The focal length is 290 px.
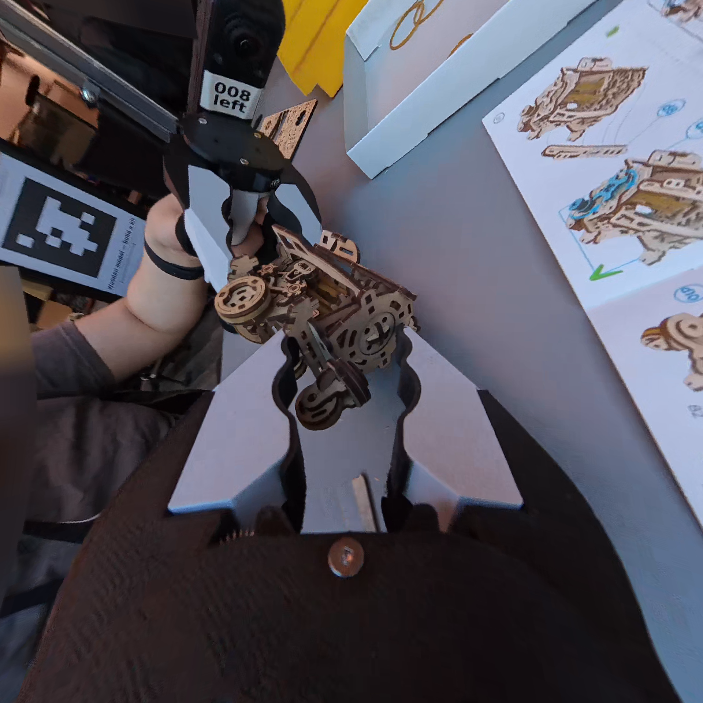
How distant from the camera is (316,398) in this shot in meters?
0.127

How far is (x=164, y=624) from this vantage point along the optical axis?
0.043 metres

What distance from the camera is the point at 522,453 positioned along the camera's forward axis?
0.072 meters

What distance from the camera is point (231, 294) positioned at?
147 millimetres

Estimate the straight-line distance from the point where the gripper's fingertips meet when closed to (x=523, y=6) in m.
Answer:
0.206

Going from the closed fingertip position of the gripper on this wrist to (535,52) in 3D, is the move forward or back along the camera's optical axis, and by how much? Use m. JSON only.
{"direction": "forward", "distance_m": 0.031}

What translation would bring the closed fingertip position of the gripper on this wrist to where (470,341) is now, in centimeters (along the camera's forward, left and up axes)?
(1.2, -6.8, -0.8)

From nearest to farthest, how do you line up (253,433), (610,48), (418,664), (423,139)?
(418,664), (253,433), (610,48), (423,139)

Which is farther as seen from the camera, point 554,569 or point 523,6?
point 523,6

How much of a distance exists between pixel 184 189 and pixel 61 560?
0.367 meters

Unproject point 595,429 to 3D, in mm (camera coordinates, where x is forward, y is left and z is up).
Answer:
(119, -99, -32)

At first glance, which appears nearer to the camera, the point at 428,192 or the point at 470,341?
the point at 470,341

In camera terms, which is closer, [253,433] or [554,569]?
[554,569]

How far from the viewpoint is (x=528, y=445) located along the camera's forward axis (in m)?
0.075

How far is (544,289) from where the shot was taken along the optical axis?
0.477 feet

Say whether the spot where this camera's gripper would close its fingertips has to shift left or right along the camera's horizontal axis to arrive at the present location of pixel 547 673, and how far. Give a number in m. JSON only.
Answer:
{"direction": "right", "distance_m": 0.027}

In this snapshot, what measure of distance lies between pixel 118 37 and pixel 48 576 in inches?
41.06

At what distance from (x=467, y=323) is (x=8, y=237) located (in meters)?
0.882

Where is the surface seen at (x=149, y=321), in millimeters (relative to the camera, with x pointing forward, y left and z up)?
(439, 300, 45)

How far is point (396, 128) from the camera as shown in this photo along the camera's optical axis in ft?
0.737

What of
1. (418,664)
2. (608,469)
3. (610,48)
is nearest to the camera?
(418,664)

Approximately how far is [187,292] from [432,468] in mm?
435

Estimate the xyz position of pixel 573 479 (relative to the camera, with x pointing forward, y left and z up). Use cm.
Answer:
(12.0, -9.0, -5.2)

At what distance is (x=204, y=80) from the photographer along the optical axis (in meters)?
0.197

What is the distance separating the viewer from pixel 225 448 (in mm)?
74

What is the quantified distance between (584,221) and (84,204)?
0.910 metres

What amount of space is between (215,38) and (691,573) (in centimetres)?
32.6
